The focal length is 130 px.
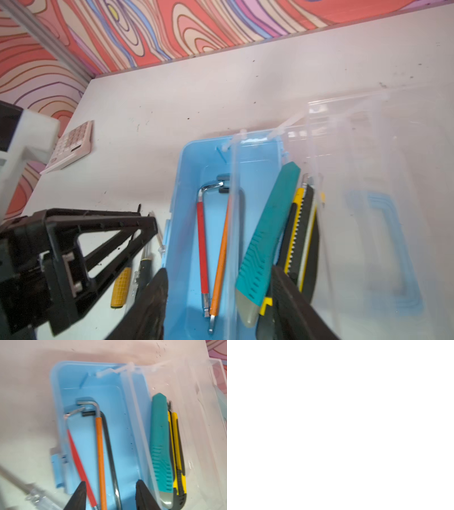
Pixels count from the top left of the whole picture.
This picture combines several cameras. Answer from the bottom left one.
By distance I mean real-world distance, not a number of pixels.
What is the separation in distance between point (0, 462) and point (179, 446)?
269 millimetres

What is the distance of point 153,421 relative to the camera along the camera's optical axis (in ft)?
0.675

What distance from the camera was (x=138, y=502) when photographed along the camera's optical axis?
89 millimetres

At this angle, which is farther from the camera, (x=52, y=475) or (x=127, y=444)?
(x=127, y=444)

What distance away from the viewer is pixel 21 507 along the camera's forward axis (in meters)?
0.179

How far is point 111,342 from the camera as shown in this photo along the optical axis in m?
0.290

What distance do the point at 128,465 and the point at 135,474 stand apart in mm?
26

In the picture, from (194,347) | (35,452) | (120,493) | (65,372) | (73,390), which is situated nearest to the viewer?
(65,372)

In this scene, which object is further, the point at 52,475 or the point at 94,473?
the point at 94,473

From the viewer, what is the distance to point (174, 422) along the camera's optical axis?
0.729 feet

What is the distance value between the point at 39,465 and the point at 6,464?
0.041 meters

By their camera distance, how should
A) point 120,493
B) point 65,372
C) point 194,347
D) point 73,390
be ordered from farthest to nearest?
point 194,347
point 120,493
point 73,390
point 65,372

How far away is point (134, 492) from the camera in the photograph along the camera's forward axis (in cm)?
26.6

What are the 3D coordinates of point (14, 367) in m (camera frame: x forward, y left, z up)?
(0.192, 0.158, 0.085)

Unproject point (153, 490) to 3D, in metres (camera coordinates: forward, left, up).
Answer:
(0.175, -0.053, -0.081)

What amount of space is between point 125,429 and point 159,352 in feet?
0.842

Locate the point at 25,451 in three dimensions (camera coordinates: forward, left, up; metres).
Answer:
(0.188, 0.131, -0.036)

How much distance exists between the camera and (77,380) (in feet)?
0.681

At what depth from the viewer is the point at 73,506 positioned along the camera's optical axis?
0.071 metres

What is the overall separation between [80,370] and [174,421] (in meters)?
0.173

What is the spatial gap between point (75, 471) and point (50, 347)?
8.31 inches

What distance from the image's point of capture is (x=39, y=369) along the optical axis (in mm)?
209

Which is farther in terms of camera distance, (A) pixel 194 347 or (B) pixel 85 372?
(A) pixel 194 347
